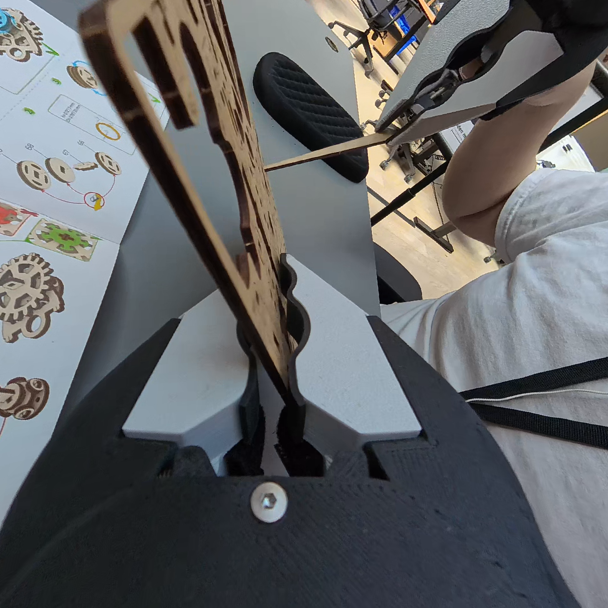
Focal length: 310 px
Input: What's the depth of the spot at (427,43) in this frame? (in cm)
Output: About 19.1 centimetres from the camera.
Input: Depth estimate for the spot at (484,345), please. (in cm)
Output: Depth: 30.8 centimetres.
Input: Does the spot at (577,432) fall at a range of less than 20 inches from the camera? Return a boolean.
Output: true
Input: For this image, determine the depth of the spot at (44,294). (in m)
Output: Looks like 0.119 metres.
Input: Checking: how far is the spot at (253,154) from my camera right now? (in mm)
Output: Around 111 millimetres.
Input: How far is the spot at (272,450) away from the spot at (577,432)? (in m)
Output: It comes to 0.214 metres.
